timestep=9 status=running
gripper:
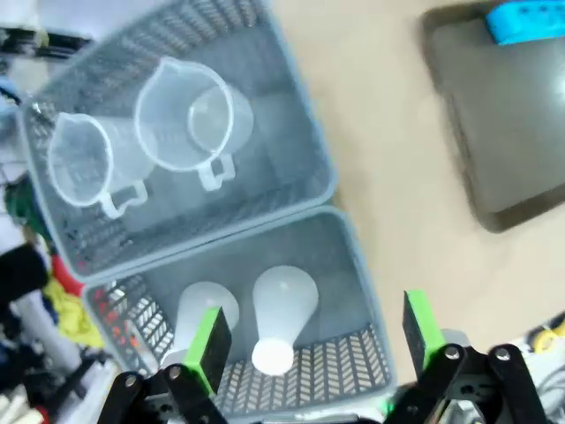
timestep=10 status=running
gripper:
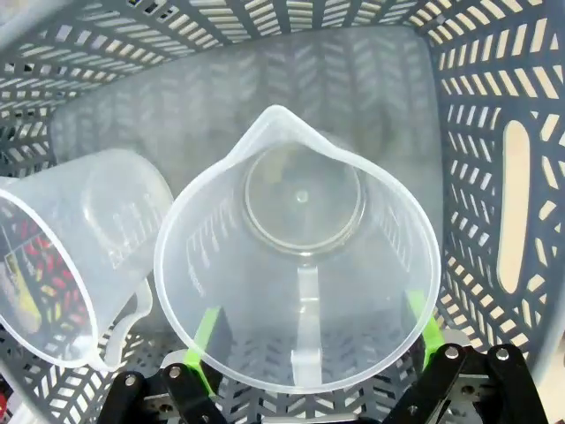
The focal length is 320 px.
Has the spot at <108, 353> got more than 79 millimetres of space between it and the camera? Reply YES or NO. YES
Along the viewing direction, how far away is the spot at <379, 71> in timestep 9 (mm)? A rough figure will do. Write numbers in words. Three hundred forty-three millimetres
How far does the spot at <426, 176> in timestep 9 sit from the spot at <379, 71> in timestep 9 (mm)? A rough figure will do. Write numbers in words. One hundred forty millimetres
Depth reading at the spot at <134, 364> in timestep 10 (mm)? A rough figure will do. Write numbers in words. Two hundred eighteen millimetres
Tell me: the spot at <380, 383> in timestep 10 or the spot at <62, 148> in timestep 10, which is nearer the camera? The spot at <380, 383> in timestep 10
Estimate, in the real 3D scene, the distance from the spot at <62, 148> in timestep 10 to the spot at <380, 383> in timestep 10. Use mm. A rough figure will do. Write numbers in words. Two hundred eighty millimetres
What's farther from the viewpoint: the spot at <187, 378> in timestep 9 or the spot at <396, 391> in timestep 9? The spot at <396, 391> in timestep 9
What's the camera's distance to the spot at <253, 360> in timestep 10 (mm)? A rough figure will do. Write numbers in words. One hundred fourteen millimetres
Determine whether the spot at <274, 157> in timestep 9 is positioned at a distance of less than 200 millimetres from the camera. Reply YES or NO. NO
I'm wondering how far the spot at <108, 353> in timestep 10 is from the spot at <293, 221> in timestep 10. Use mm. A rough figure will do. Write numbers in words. One hundred forty-six millimetres
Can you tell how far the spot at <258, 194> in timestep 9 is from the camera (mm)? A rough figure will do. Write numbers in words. Three hundred eighty-six millimetres
